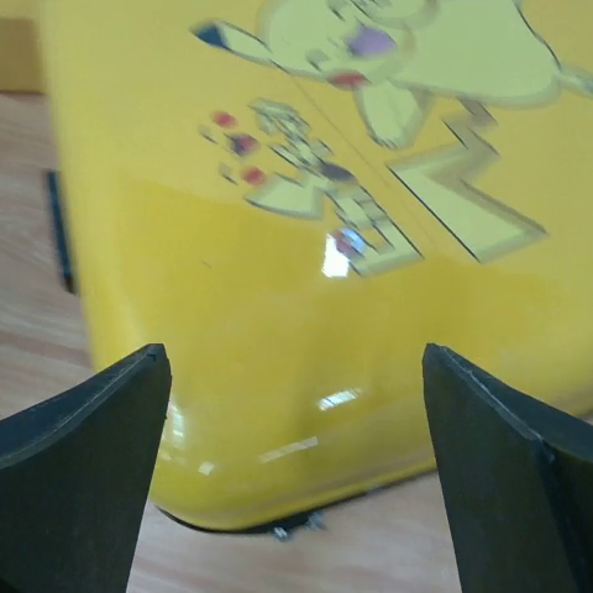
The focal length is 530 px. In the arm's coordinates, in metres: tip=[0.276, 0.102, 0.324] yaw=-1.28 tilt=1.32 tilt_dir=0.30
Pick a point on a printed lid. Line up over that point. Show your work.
Printed lid: pixel (395, 148)
Going straight down, the gripper lands at: (291, 418)
Error right in the picture: about 0.053 m
Error up in the picture: about 0.135 m
Picture right, in the arm's axes = (cos(yaw), sin(yaw)) = (cos(-1.28), sin(-1.28)) = (0.287, -0.958)
Picture up, in the arm's axes = (-sin(yaw), cos(yaw)) = (0.958, 0.287)
Move = error right * picture right + error up * picture up = 0.053 * (0.287, -0.958) + 0.135 * (0.958, 0.287) = (0.145, -0.012) m
Goal = tip + move = (0.276, 0.102) + (0.145, -0.012) = (0.421, 0.090) m
Length of the move = sqrt(0.145^2 + (-0.012)^2) = 0.145 m
Lined up already (within 0.02 m)? 0.145 >= 0.02, so no
